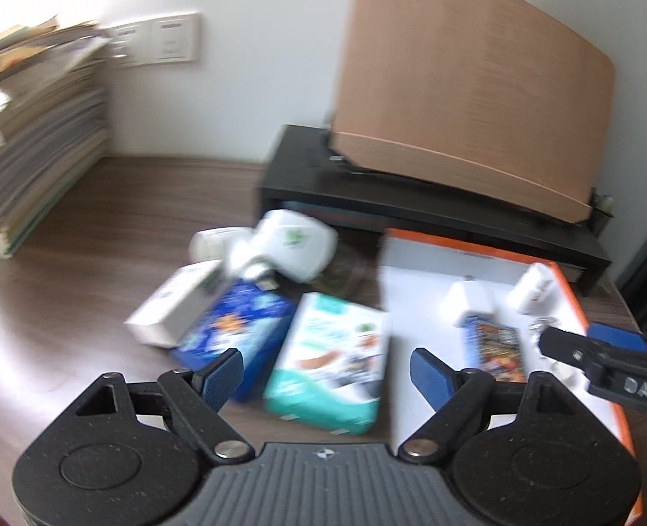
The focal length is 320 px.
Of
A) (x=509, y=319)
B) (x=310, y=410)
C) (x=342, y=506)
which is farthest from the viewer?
(x=509, y=319)

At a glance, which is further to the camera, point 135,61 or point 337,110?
point 135,61

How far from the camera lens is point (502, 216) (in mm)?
339

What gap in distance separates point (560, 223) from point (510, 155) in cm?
13.3

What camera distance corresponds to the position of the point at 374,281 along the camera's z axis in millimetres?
334

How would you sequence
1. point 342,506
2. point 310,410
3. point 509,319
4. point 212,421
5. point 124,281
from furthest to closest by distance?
point 509,319, point 124,281, point 310,410, point 212,421, point 342,506

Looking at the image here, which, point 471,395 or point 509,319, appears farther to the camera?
point 509,319

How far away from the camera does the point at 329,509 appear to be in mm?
42

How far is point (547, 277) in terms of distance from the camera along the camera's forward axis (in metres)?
0.295

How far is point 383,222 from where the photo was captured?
35.0cm

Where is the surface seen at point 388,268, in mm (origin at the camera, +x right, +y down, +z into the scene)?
(71, 5, 349)

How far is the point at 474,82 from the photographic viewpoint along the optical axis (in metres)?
0.298

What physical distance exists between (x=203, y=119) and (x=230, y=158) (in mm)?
82

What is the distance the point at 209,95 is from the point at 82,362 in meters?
0.413

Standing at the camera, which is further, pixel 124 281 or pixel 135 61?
pixel 135 61

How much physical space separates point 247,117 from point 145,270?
11.45 inches

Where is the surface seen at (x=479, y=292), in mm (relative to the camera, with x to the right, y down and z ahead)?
(160, 29, 301)

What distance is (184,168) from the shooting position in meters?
0.466

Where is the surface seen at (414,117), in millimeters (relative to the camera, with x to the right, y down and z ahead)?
(100, -164, 323)

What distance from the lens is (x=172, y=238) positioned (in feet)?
1.121

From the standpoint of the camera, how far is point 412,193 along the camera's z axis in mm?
333

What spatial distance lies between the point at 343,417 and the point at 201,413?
0.477 ft

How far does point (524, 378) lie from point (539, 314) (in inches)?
5.13
